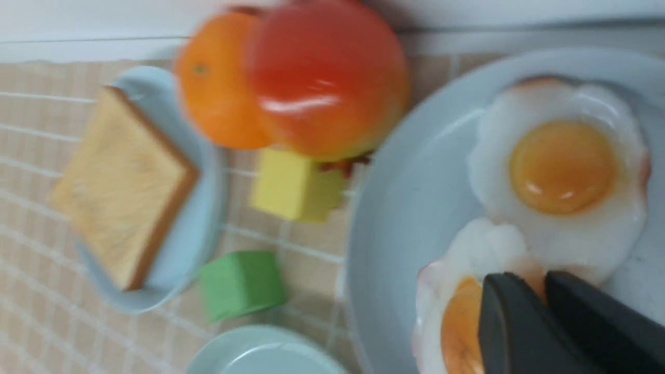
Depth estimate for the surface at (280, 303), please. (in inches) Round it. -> 12 in
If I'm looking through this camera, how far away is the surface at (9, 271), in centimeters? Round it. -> 56 cm
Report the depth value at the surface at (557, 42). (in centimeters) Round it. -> 21 cm
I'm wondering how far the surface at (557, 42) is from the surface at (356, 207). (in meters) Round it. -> 0.12 m
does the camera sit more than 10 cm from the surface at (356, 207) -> Yes
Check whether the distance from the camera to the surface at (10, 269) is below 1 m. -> Yes
